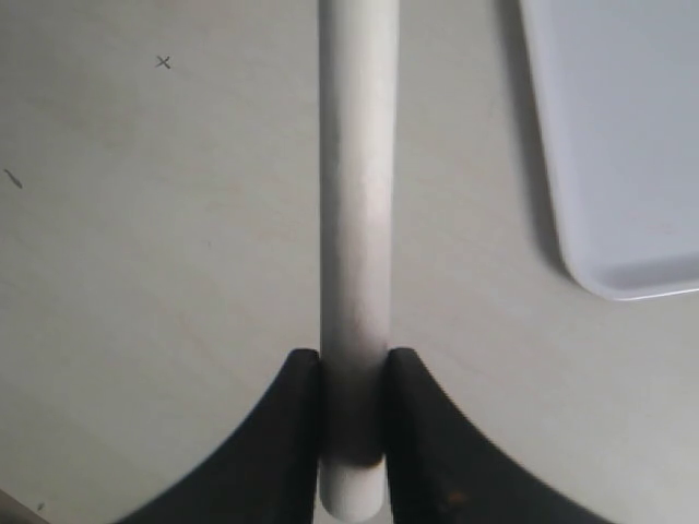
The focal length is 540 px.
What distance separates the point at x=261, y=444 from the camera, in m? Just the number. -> 0.079
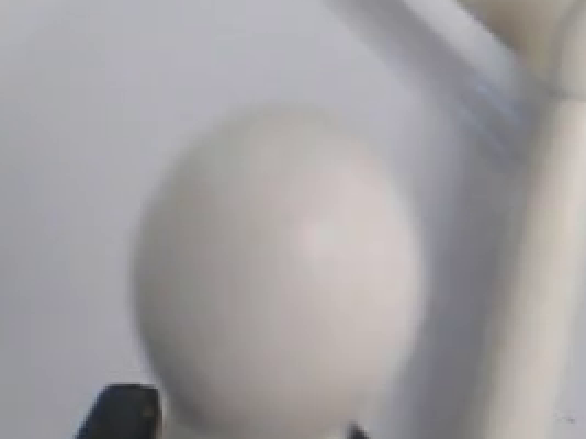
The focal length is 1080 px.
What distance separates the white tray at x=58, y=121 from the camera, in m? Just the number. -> 0.257
